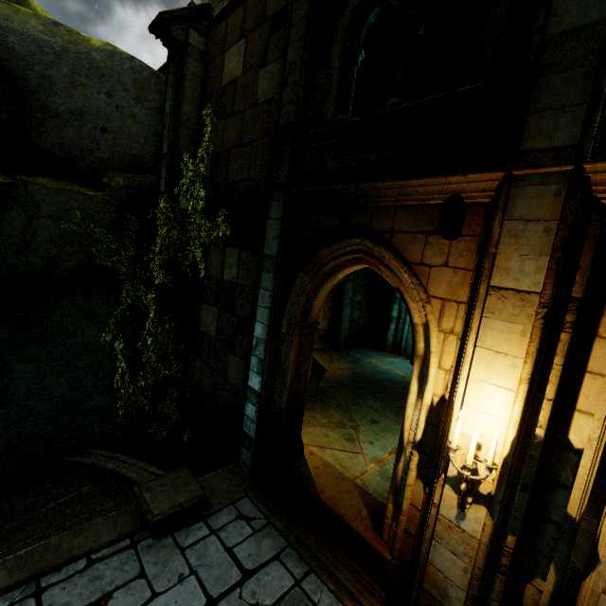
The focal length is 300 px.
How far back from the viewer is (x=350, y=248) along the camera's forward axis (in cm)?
453

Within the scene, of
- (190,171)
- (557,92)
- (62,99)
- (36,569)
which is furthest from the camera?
(62,99)

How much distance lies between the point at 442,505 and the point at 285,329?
10.9ft

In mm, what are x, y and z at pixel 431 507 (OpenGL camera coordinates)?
(1462, -2336, -3453)

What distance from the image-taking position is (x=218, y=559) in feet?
14.5

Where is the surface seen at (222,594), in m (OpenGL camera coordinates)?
(-1.05, -3.83, -3.99)

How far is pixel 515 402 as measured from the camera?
2885mm

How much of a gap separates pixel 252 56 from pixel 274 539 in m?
9.13

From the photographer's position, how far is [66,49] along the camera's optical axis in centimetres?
841

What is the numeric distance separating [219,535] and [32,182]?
925 cm

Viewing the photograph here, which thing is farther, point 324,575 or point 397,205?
point 324,575

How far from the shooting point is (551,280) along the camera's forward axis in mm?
2693

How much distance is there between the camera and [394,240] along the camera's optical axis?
158 inches

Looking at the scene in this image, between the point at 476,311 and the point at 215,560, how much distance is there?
195 inches

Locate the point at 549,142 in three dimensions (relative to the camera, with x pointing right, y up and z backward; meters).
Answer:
(2.22, 1.45, -2.73)

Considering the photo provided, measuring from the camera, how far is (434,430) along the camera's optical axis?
3631mm

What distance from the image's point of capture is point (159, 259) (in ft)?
26.9

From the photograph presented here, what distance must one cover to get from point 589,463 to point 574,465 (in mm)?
123

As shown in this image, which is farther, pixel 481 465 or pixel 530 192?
pixel 481 465

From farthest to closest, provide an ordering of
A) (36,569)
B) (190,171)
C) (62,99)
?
1. (62,99)
2. (190,171)
3. (36,569)

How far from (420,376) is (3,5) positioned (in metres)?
13.3

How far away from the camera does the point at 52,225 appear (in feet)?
26.2
